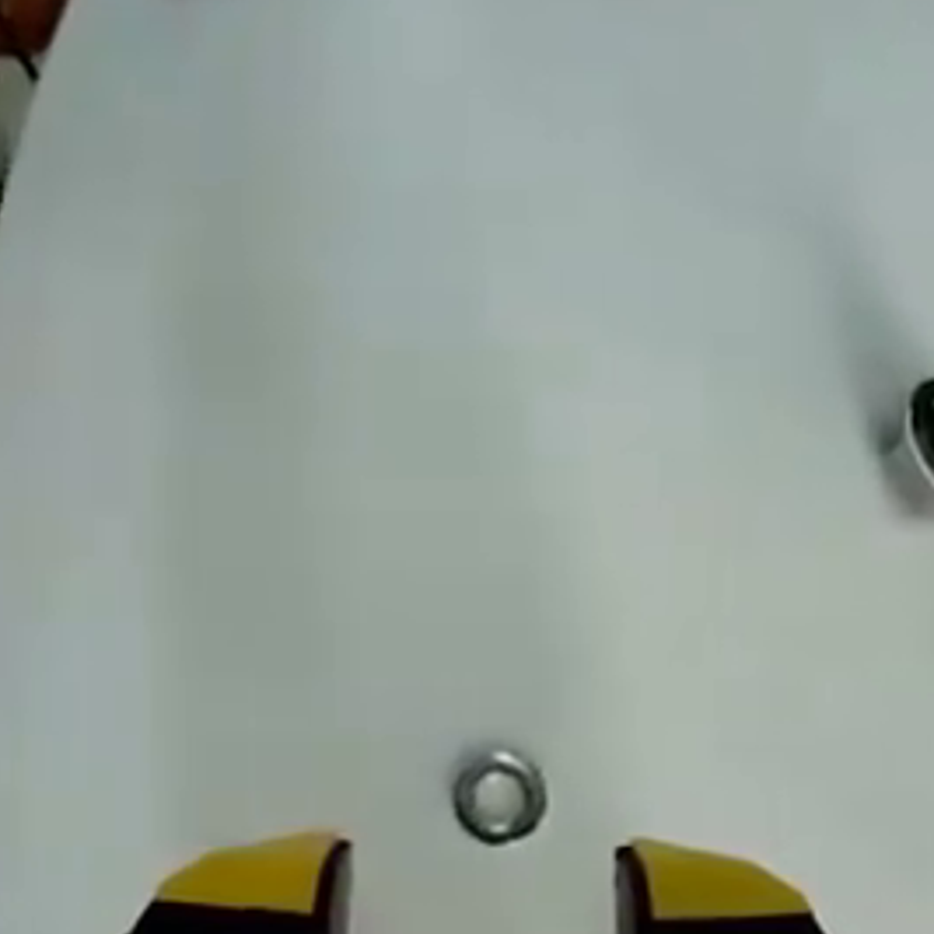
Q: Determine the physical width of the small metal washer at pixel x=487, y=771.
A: Around 1.9cm.
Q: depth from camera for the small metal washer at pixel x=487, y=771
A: Around 14.8cm.
